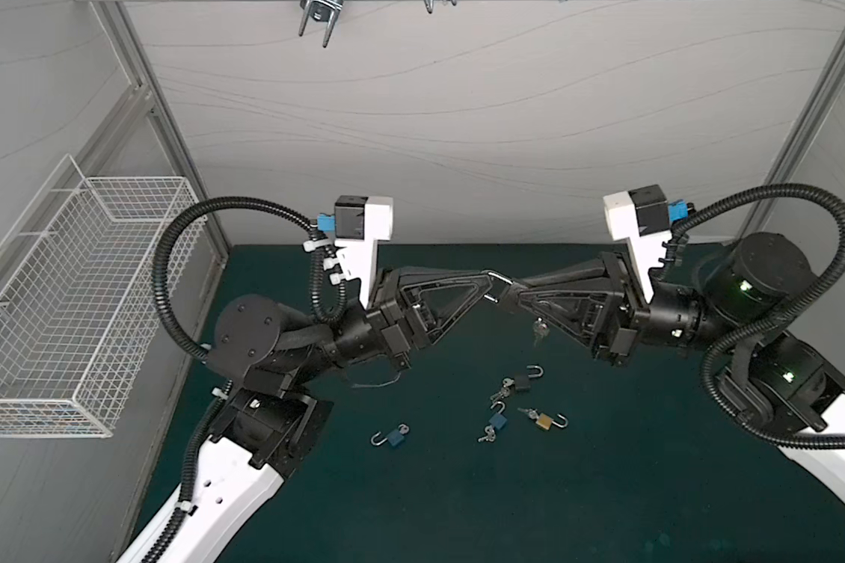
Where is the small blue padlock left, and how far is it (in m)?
(378, 439), 0.939 m
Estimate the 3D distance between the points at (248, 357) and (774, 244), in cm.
41.8
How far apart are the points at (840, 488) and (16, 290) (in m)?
0.880
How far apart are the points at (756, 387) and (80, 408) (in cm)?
64.1
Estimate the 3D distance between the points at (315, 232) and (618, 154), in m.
0.800
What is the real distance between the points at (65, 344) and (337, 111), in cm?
58.5
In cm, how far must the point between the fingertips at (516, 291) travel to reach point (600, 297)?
7.5
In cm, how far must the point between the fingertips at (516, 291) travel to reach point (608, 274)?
8.2
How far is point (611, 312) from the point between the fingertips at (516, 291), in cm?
8.5
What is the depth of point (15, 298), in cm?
65.0
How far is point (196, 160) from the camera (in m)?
1.084
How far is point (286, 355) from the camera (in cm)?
42.0
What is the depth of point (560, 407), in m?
0.988
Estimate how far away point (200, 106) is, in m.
0.996
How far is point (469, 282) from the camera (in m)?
0.481
